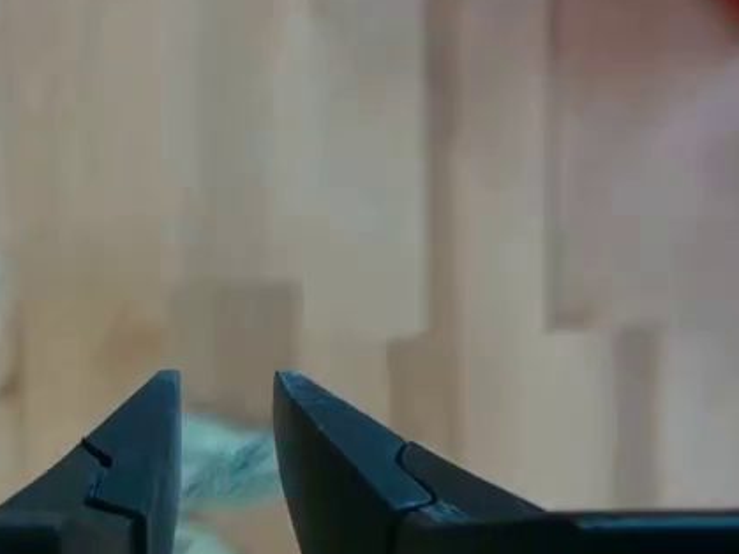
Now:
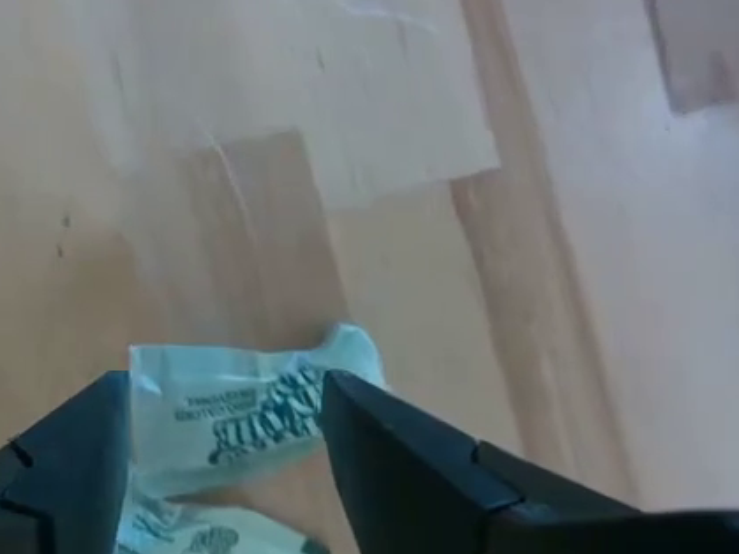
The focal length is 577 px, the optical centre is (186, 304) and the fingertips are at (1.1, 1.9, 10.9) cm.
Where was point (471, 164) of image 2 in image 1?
[407, 327]
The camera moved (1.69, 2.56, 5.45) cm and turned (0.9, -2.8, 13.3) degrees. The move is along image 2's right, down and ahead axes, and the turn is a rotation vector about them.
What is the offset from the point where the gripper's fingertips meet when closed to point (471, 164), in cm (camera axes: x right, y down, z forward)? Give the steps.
In image 1: (407, 327)
Lens distortion: small
Corrected for the turn = (407, 327) rotated by (-0.9, 2.8, -13.3) degrees = (440, 281)
Disparity in y = 281 - 164 = 117 px
Pixels from centre = 281 - 304 = -23 px
Depth = (focal length * move down - pixels from centre * move ahead) / disparity = (577 * 2.56 - (-23) * 5.45) / 117 = (1477.12 - (-125.35)) / 117 = 1602.47 / 117 = 13.7 cm
Right of the camera = (x - centre x) * depth / focal length = (471 - 186) * 13.7 / 577 = 6.8 cm
Down from the camera = (y - centre y) * depth / focal length = (164 - 304) * 13.7 / 577 = -3.3 cm
From the fingertips = (right, down, depth) - fingertips = (6.8, -3.3, 13.7) - (1.1, 1.9, 10.9) = (5.7, -5.2, 2.8) cm
Between the fingers? no
